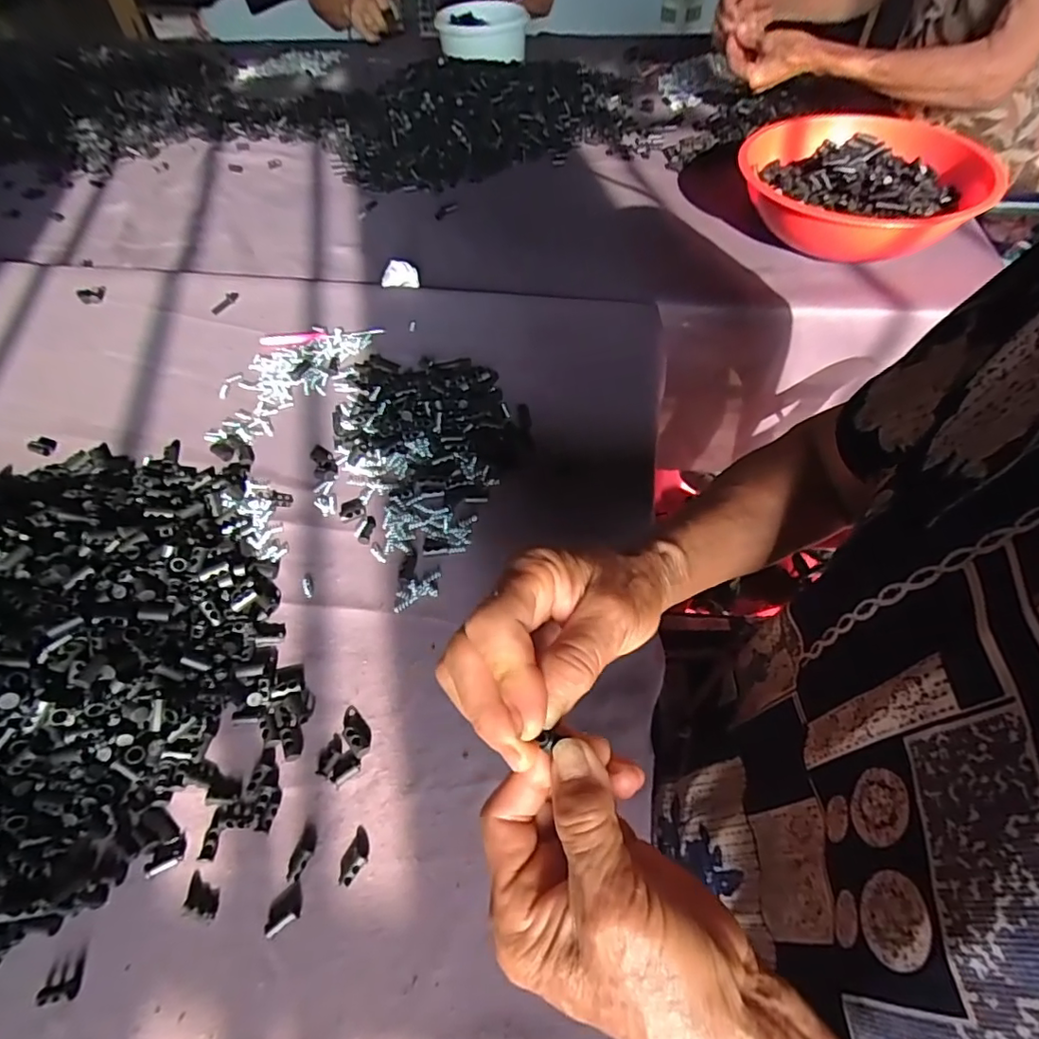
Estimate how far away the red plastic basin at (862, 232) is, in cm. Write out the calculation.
Endpoints: (741, 176), (1009, 176)
Physical size ~ 29.4 cm
Size in pixels = 1009 - 741 = 268 px
Focal length ~ 560 px
Depth = focal length * physical size / size in pixels = 560 * 29.4 / 268 = 61.4 cm
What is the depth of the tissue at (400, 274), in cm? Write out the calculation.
Endpoints: (380, 280), (420, 280)
Physical size ~ 4.2 cm
Size in pixels = 420 - 380 = 40 px
Depth = focal length * physical size / size in pixels = 560 * 4.2 / 40 = 58.8 cm
